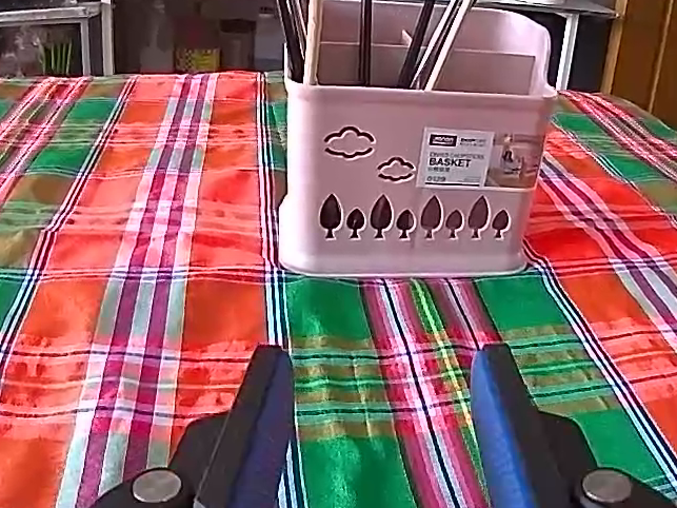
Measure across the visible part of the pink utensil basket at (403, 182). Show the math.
Physical span ≈ 13.9 cm
Edges: (287, 135), (543, 151)
Apparent span = sqrt((543 - 287)^2 + (151 - 135)^2) = 256 px
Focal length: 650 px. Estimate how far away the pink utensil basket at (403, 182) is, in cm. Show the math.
Distance from the camera = focal length * physical span / apparent span = 650 * 13.9 / 256 = 35.3 cm
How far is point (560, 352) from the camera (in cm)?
31.7
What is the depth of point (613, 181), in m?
0.52
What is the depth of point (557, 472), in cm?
8.3
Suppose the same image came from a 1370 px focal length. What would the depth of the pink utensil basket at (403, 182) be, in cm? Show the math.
Distance from the camera = focal length * physical span / apparent span = 1370 * 13.9 / 256 = 74.4 cm
